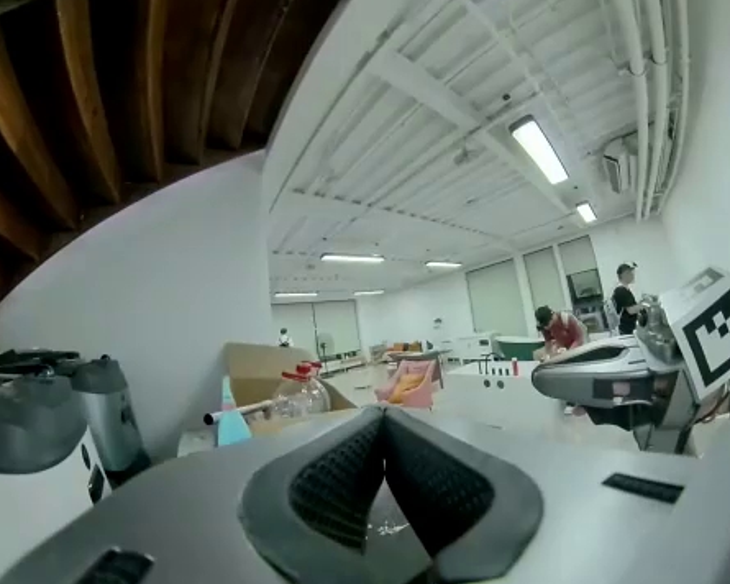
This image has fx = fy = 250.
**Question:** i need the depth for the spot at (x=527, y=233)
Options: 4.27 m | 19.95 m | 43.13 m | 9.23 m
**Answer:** 4.27 m

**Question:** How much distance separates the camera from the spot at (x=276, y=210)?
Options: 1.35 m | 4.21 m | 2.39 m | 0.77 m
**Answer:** 2.39 m

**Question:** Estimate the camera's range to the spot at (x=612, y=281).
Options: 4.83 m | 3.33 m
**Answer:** 3.33 m

